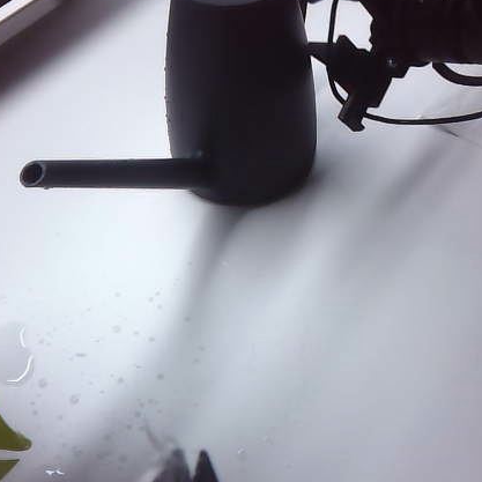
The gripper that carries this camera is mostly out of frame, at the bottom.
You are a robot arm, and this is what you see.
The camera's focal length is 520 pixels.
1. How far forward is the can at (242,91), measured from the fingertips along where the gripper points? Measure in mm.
330 millimeters
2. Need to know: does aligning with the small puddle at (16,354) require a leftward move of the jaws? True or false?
true
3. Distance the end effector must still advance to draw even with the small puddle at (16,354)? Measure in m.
0.262 meters
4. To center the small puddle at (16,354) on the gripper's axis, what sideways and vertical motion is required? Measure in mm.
left 168 millimeters and down 186 millimeters
